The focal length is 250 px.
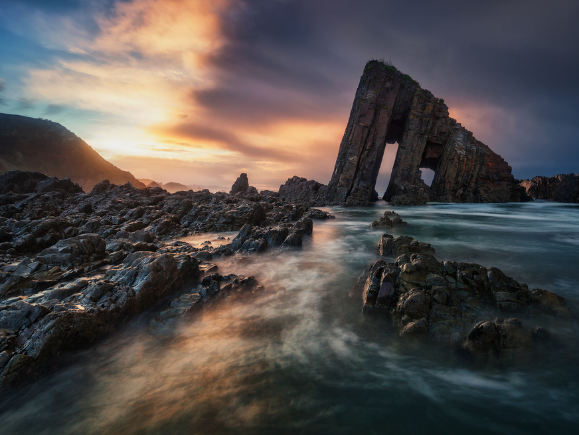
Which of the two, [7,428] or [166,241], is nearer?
[7,428]

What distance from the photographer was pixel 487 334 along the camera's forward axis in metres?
4.02

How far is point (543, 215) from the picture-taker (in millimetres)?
20295

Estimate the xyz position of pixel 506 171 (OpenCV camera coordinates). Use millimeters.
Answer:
(31992, -6769, 36577)

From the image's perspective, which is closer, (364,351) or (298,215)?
(364,351)

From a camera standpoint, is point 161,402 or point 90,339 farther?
point 90,339

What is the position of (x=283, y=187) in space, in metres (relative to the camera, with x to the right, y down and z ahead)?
(-0.92, -4.96, 42.44)

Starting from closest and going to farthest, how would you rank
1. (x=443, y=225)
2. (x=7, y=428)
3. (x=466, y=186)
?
(x=7, y=428) < (x=443, y=225) < (x=466, y=186)

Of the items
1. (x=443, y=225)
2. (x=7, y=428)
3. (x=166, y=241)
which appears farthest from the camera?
(x=443, y=225)

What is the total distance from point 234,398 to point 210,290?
11.0ft

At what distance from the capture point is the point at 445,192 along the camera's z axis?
3673cm

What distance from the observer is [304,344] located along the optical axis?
4.49 metres

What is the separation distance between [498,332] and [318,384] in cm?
308

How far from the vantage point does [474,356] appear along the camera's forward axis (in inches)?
154

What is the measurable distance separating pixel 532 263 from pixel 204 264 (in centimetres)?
1056

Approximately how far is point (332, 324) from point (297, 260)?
13.7ft

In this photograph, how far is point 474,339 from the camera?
13.3 ft

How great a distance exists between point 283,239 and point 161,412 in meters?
8.19

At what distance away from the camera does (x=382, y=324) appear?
16.1ft

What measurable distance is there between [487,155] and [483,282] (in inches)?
1617

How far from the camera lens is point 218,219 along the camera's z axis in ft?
50.0

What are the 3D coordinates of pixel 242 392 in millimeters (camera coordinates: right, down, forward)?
(-651, 2412, 3441)

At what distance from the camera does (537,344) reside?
401cm
